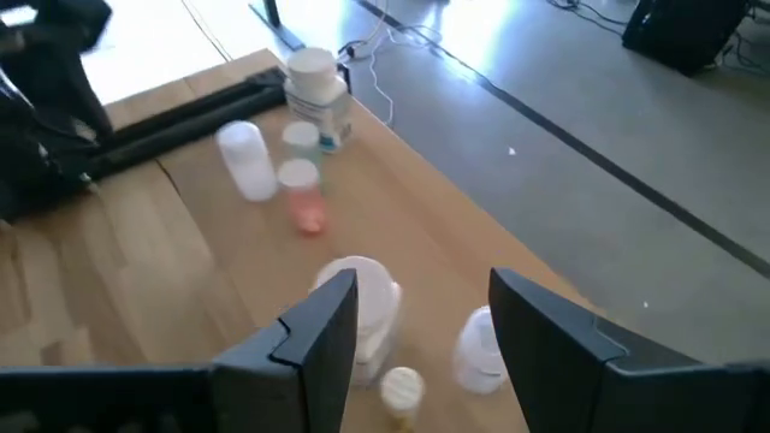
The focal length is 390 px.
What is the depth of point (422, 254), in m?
0.30
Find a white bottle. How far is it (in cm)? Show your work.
Position in the image: (238, 136)
Endpoints: (233, 121), (262, 200)
Apparent size = √((262 - 233)² + (200 - 121)²) = 84 px
Real size ≈ 6.9 cm
Distance from the camera = focal length × real size / apparent size = 390 × 6.9 / 84 = 32.0 cm
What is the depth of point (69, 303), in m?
0.44
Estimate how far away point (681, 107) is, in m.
2.03
